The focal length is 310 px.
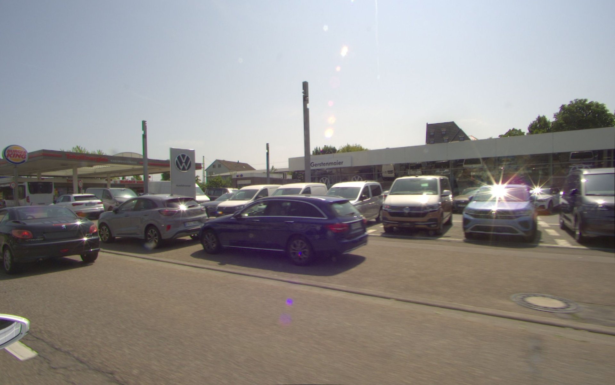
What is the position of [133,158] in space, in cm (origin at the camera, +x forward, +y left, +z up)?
(3822, 2123, 465)

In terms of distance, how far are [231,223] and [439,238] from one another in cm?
629

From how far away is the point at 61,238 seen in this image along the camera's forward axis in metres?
6.15

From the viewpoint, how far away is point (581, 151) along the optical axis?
17.9m

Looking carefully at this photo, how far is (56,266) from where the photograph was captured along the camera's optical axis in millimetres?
7418

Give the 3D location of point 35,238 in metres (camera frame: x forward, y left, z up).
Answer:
(6.18, 5.36, -0.75)

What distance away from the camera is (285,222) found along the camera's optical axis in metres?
6.90

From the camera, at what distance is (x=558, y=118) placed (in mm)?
55840

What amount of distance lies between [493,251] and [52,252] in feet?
32.0

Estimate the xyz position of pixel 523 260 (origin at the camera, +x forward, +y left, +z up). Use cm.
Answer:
(678, -464, -130)

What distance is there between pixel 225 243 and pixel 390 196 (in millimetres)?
5861

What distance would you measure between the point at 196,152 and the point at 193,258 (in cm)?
1037

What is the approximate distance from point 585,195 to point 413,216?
4.35 metres

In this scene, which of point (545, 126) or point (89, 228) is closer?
point (89, 228)

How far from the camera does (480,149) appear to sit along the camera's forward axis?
812 inches

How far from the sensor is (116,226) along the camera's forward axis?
1030cm

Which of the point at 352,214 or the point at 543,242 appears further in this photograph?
the point at 543,242

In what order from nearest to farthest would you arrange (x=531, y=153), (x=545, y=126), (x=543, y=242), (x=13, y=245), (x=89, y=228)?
1. (x=13, y=245)
2. (x=89, y=228)
3. (x=543, y=242)
4. (x=531, y=153)
5. (x=545, y=126)

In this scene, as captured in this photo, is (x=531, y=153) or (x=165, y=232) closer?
(x=165, y=232)

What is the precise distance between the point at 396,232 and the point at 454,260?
4.20m

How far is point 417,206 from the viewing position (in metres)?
9.90

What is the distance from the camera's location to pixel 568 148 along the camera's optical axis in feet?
59.8

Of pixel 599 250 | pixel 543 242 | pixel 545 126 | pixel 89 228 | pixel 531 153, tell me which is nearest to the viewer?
pixel 89 228
